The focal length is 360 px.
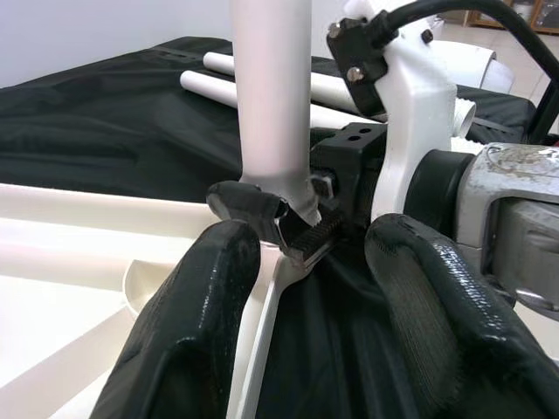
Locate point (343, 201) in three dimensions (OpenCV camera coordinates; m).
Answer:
(0.028, -0.006, 0.160)

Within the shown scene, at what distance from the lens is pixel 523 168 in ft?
0.371

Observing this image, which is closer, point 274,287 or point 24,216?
point 274,287

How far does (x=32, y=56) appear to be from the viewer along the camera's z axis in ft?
1.331

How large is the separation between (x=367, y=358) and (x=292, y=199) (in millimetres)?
90

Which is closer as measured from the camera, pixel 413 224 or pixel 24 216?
pixel 413 224

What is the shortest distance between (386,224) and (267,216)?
6.5 cm

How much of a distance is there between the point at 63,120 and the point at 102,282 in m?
0.256

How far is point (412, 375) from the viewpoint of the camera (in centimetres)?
7.4

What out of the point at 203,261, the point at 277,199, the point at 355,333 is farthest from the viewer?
the point at 355,333

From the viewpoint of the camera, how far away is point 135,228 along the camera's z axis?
0.205 m

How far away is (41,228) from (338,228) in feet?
0.599

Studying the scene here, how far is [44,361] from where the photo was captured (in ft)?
0.503

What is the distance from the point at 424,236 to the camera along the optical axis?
0.244 ft

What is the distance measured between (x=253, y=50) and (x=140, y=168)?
185mm

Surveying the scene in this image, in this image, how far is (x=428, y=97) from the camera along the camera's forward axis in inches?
5.08

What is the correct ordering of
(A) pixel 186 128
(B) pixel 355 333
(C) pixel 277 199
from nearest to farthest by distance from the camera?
(C) pixel 277 199 → (B) pixel 355 333 → (A) pixel 186 128

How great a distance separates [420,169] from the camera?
5.24 inches

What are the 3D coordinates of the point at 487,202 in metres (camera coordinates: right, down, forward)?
(0.068, -0.004, 0.114)

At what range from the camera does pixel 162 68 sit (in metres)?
0.509

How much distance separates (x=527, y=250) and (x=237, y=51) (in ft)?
0.462

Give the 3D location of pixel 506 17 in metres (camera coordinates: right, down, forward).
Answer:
(0.075, -0.067, 0.114)

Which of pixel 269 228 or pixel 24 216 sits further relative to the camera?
pixel 24 216
